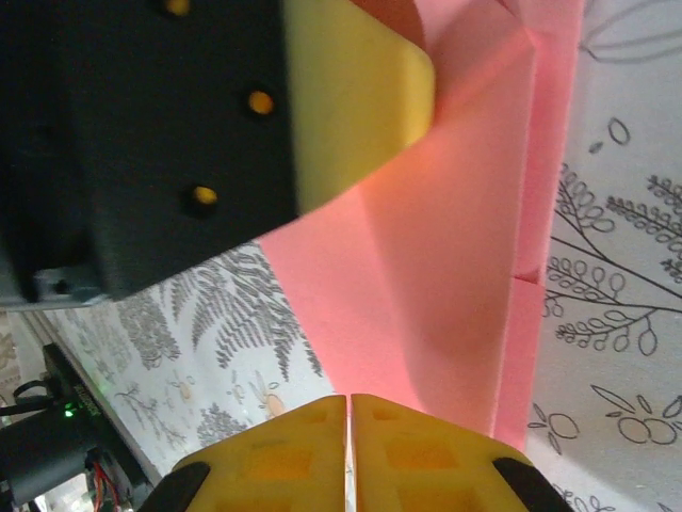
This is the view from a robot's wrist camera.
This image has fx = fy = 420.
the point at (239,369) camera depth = 17.3 centimeters
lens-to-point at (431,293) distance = 10.2 centimeters
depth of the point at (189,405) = 21.9 centimeters
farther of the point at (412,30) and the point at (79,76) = The point at (412,30)
